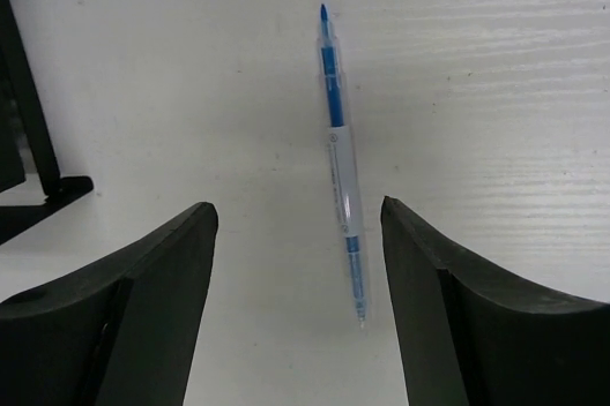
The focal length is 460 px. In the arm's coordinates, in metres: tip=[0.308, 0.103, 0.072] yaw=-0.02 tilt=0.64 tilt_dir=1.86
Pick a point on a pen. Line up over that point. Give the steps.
Pen: at (341, 152)
Going straight down, the gripper lands at: (327, 165)
Error right in the picture ≈ 0.005 m
Error up in the picture ≈ 0.006 m
Picture right, in the arm's axes = (cos(yaw), sin(yaw)) = (cos(-0.02), sin(-0.02)) = (1.000, -0.020)
Picture up, in the arm's axes = (-sin(yaw), cos(yaw)) = (0.020, 1.000)
Move = error right * picture right + error up * picture up = 0.005 * (1.000, -0.020) + 0.006 * (0.020, 1.000) = (0.005, 0.006) m
Target = tip + move = (0.308, 0.103) + (0.005, 0.006) = (0.313, 0.109) m
Length of the move = sqrt(0.005^2 + 0.006^2) = 0.008 m
Lined up before moving (within 0.02 m)? 0.008 < 0.02, so yes
